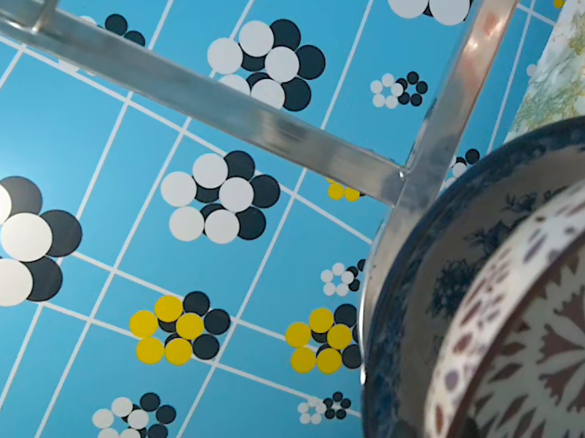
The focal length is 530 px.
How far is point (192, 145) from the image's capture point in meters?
0.609

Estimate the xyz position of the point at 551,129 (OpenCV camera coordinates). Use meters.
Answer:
(0.059, -0.019, 0.110)

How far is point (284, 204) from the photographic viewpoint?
617 mm

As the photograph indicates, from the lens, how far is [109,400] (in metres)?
0.677

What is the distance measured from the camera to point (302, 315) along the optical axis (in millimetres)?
643

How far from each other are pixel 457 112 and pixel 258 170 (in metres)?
0.455

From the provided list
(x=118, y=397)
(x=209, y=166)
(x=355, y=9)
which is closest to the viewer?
(x=355, y=9)

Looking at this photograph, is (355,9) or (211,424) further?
(211,424)

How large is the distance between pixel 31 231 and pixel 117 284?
0.100m

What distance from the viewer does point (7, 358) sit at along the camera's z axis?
67.1cm

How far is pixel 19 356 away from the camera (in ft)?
2.197

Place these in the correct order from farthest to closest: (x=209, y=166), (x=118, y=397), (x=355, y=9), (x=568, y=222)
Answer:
1. (x=118, y=397)
2. (x=209, y=166)
3. (x=355, y=9)
4. (x=568, y=222)

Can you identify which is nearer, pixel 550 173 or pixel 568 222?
pixel 568 222

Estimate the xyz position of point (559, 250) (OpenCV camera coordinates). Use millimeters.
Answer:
(39, 5, 72)

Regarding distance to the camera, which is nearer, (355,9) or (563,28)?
(563,28)

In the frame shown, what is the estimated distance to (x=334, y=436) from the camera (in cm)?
67.3

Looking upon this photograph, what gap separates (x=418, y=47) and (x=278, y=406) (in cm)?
42.4

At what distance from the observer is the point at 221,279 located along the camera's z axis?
25.18 inches

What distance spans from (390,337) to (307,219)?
0.498 meters

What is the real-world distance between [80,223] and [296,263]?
23.2 cm

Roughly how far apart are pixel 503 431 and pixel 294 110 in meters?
0.504

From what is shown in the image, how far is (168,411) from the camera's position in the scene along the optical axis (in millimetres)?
677

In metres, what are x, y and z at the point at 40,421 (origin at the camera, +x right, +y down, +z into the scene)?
(-0.261, 0.199, 0.685)
